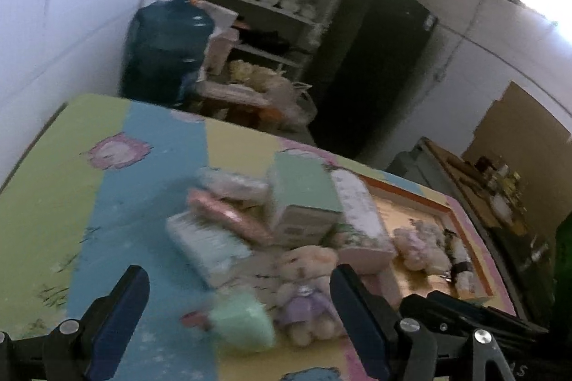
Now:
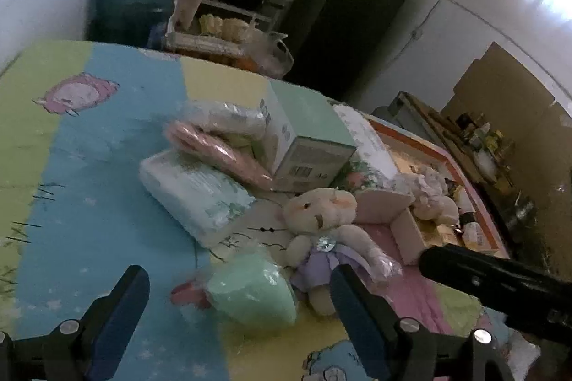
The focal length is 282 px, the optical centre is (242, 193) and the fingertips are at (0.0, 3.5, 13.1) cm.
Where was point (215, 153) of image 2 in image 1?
[223, 217]
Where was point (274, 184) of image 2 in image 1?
[271, 240]
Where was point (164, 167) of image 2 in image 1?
[184, 224]
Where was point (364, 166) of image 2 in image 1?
[348, 227]
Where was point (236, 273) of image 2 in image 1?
[231, 306]
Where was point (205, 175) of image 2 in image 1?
[215, 232]
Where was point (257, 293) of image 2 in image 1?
[244, 321]
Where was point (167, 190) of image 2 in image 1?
[185, 242]
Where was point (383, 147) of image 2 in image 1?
[372, 208]
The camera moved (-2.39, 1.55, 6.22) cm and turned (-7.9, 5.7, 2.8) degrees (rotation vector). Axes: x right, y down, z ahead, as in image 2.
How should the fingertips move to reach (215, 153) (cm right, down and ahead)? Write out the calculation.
Match in image 1: (223, 217)
Lens distortion: small
Corrected for the turn = (223, 217) rotated by (7.9, -5.7, -2.8) degrees = (195, 180)
Parallax in y = 180 - 153 = 27 px
Pixels from centre = 180 - 193 = -13 px
Depth = (focal length · move down - pixels from centre · move ahead) / parallax = (282 · 1.55 - (-13) · 6.22) / 27 = (437.1 - (-80.86)) / 27 = 517.96 / 27 = 19.2 cm
Right of the camera = (x - centre x) · depth / focal length = (215 - 242) · 19.2 / 282 = -1.8 cm
Down from the camera = (y - centre y) · depth / focal length = (153 - 193) · 19.2 / 282 = -2.7 cm
Offset = (right, down, depth) - fingertips = (-1.8, -2.7, 19.2) - (0.0, 3.5, 13.1) = (-1.8, -6.2, 6.1) cm
Between the fingers? no
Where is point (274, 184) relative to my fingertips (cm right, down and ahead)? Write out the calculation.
Match in image 1: (271, 240)
Lens distortion: small
Corrected for the turn = (271, 240) rotated by (7.9, -5.7, -2.8) degrees = (244, 200)
Parallax in x = 244 - 274 = -30 px
Pixels from centre = 244 - 242 = 2 px
Depth = (focal length · move right - pixels from centre · move ahead) / parallax = (282 · (-2.39) - 2 · 6.22) / (-30) = (-673.98 - 12.44) / (-30) = -686.42 / (-30) = 22.9 cm
Right of the camera = (x - centre x) · depth / focal length = (274 - 242) · 22.9 / 282 = 2.6 cm
Down from the camera = (y - centre y) · depth / focal length = (184 - 193) · 22.9 / 282 = -0.7 cm
Offset = (right, down, depth) - fingertips = (2.6, -0.7, 22.9) - (0.0, 3.5, 13.1) = (2.6, -4.2, 9.8) cm
Between the fingers? no
